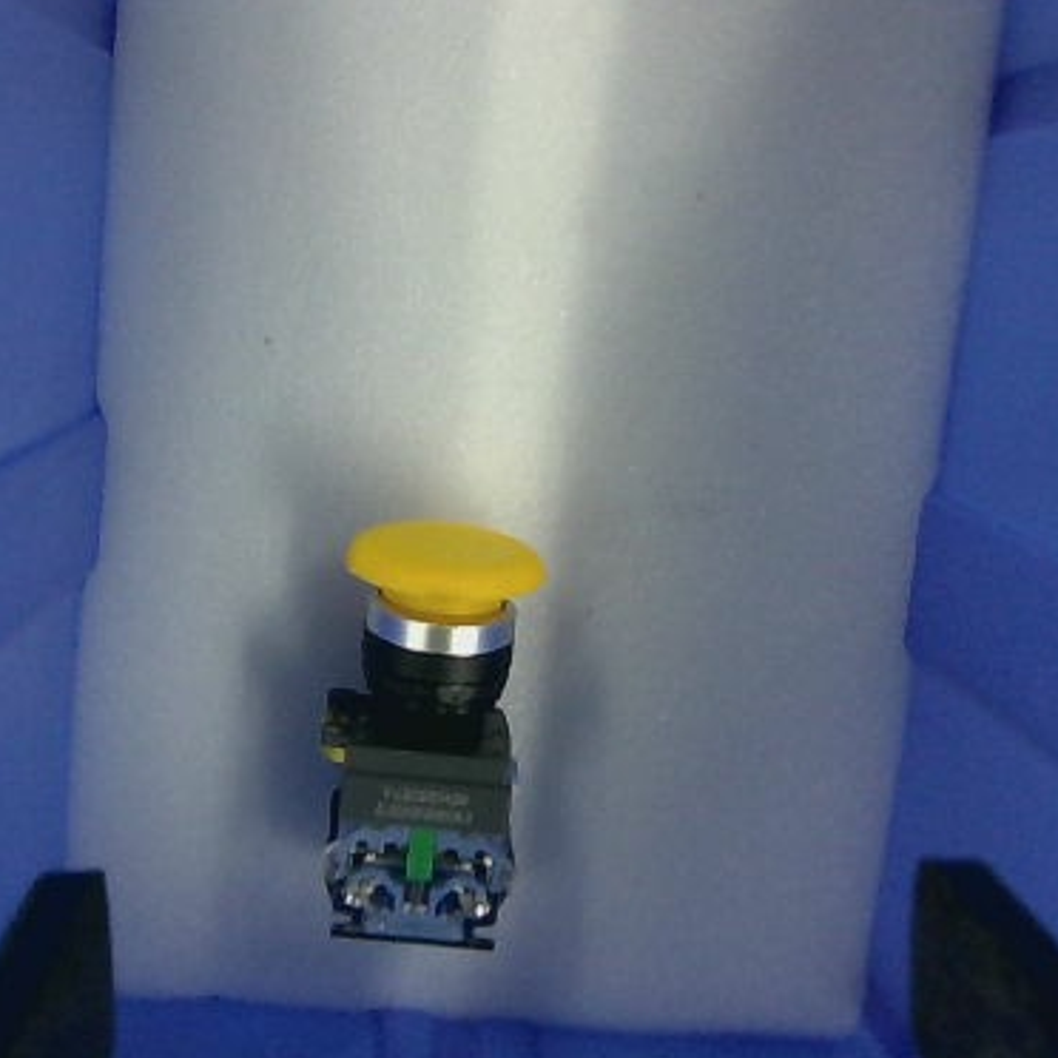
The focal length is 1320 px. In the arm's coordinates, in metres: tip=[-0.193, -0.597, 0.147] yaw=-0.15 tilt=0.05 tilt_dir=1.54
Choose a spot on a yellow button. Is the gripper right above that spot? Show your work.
Yellow button: pixel (436, 570)
Where the gripper would land: (474, 699)
Gap right in the image ≈ -0.007 m
Gap up in the image ≈ 0.023 m
Image right, in the arm's axes = (cos(yaw), sin(yaw)) = (cos(-0.15), sin(-0.15)) = (0.989, -0.149)
Image up, in the arm's axes = (-sin(yaw), cos(yaw)) = (0.149, 0.989)
Move = gap right · image right + gap up · image up = -0.007 · (0.989, -0.149) + 0.023 · (0.149, 0.989) = (-0.003, 0.024) m
Target = tip + move = (-0.193, -0.597) + (-0.003, 0.024) = (-0.196, -0.573) m
Length of the move = √((-0.003)² + 0.024²) = 0.024 m
Lined up (within 0.02 m)? 0.024 ≥ 0.02, so no
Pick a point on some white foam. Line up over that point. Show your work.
White foam: pixel (556, 81)
Where the gripper would land: (474, 699)
Gap right in the image ≈ 0.019 m
Gap up in the image ≈ 0.118 m
Image right, in the arm's axes = (cos(yaw), sin(yaw)) = (cos(-0.15), sin(-0.15)) = (0.989, -0.149)
Image up, in the arm's axes = (-sin(yaw), cos(yaw)) = (0.149, 0.989)
Move = gap right · image right + gap up · image up = 0.019 · (0.989, -0.149) + 0.118 · (0.149, 0.989) = (0.036, 0.114) m
Target = tip + move = (-0.193, -0.597) + (0.036, 0.114) = (-0.157, -0.483) m
Length of the move = √(0.036² + 0.114²) = 0.120 m
Already lined up (within 0.02 m)? 0.120 ≥ 0.02, so no
